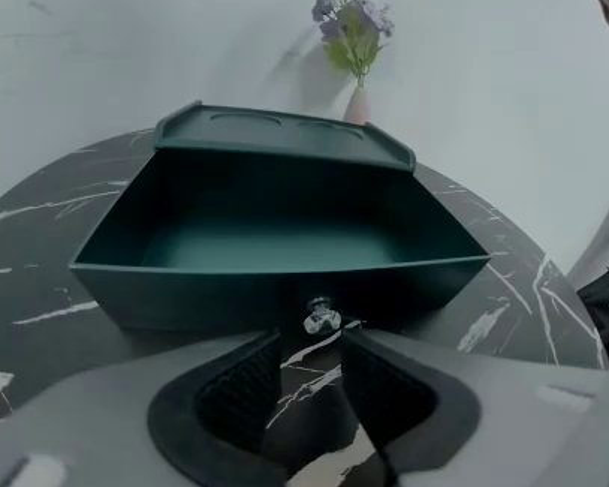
depth diff the flower vase seen at (355,33) - the box seen at (282,129) = 6.9 centimetres
depth separation pixel (294,250) to pixel (154,92) = 22.1 centimetres
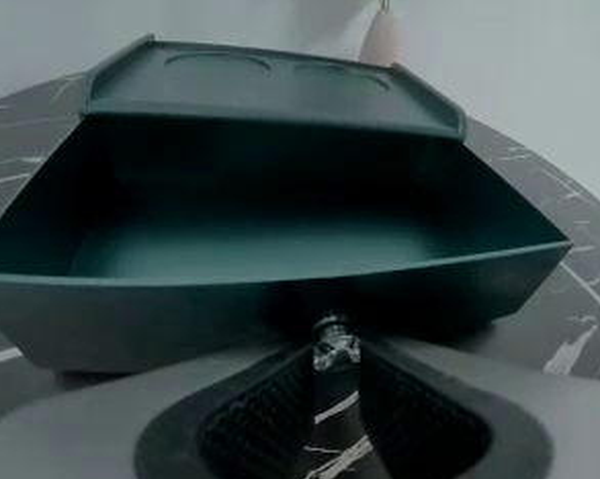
depth diff pixel (515,48) - pixel (431,234) = 17.4 centimetres
depth separation pixel (590,355) to pixel (558,148) = 34.7 centimetres
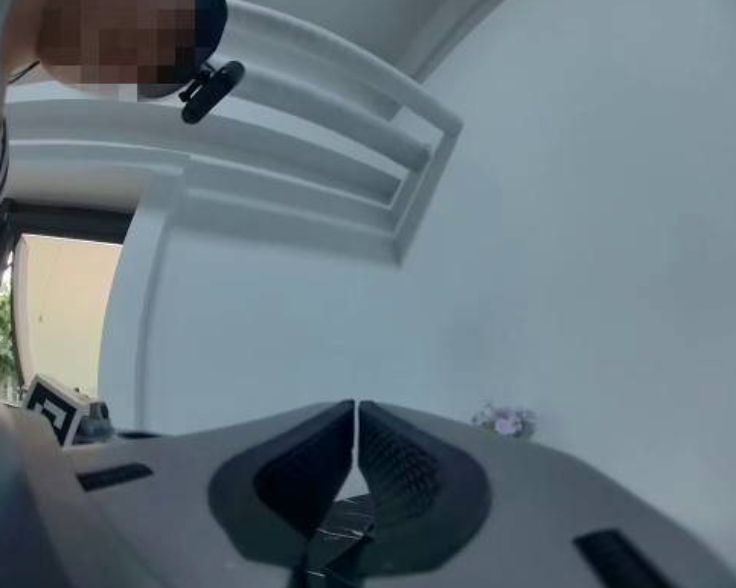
depth diff pixel (377,118) - pixel (523,421) = 31.9 centimetres
